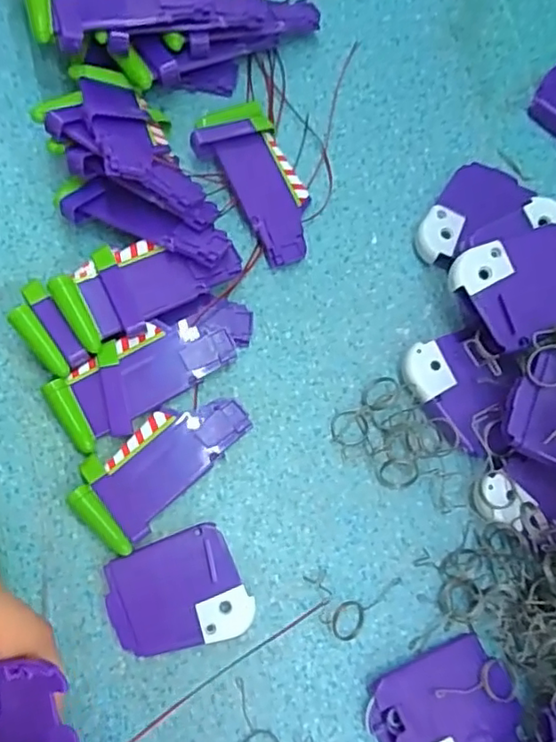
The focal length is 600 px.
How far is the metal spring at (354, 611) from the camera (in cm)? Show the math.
Edge pixels: (333, 637), (398, 578)
Physical size ≈ 4.1 cm
Apparent size = √((398 - 333)² + (637 - 578)²) = 88 px
Distance = focal length · physical size / apparent size = 600 · 4.1 / 88 = 28.0 cm
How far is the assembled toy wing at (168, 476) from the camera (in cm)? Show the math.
Edge pixels: (235, 400), (100, 541)
Physical size ≈ 9.3 cm
Apparent size = √((235 - 100)² + (541 - 400)²) = 195 px
Distance = focal length · physical size / apparent size = 600 · 9.3 / 195 = 28.6 cm
